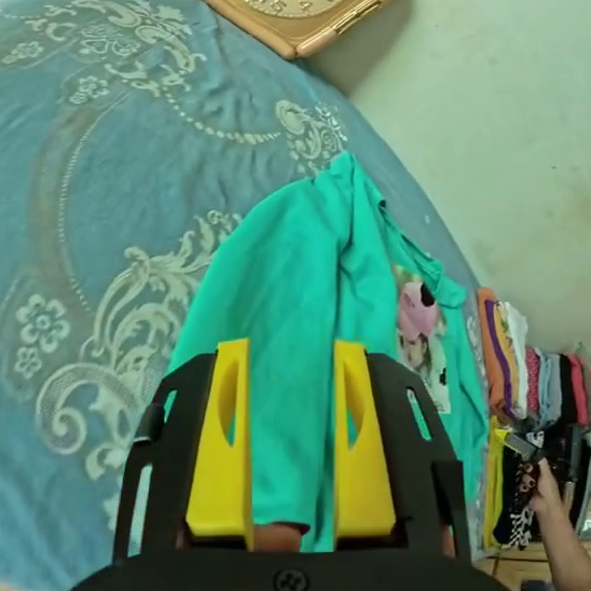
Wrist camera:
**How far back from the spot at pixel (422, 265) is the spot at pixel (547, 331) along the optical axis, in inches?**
26.4

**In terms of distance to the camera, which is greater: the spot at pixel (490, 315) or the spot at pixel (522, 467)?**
spot at pixel (490, 315)

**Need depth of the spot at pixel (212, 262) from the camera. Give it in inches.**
12.9

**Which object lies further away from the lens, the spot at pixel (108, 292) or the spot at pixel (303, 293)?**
spot at pixel (303, 293)

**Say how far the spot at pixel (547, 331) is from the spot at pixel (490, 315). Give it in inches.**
31.5

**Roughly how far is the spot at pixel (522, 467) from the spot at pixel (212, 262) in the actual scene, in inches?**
42.7

